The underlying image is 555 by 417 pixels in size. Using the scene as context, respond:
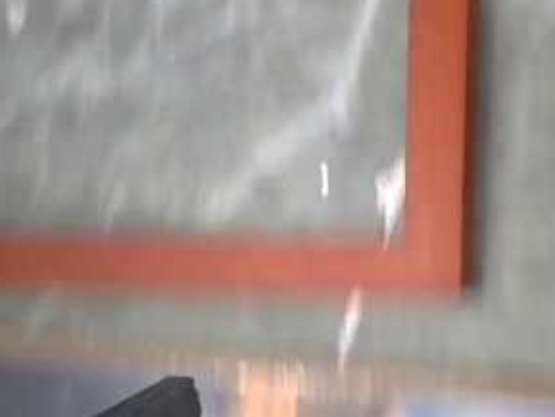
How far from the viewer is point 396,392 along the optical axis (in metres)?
0.29

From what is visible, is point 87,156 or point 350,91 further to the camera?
point 87,156

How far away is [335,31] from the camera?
31.9 cm

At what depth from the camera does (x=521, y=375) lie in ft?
0.91

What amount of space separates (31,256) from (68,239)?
0.71 inches

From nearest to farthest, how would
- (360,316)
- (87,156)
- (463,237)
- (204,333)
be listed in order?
1. (463,237)
2. (360,316)
3. (204,333)
4. (87,156)

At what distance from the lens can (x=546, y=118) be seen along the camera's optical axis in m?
0.28

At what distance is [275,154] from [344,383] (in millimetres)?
90

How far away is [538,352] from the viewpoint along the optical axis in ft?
0.91

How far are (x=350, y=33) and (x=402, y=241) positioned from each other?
0.263 feet

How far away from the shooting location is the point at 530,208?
28.3cm

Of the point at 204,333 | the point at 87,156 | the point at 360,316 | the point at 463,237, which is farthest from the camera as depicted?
the point at 87,156

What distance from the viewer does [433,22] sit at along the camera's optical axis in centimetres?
29.6

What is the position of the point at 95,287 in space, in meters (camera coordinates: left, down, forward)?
(0.070, 0.032, 0.349)

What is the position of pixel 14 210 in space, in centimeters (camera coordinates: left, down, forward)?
(10.4, 0.2, 36.8)

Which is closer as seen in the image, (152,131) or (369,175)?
(369,175)

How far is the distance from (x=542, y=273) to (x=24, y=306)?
0.21m

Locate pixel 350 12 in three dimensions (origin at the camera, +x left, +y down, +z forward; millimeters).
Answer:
(-28, -72, 317)

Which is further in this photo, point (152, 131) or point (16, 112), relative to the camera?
point (16, 112)

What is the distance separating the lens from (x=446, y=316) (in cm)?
29.1

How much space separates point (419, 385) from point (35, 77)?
0.20 metres

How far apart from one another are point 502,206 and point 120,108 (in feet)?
0.52

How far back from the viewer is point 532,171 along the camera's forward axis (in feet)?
0.93
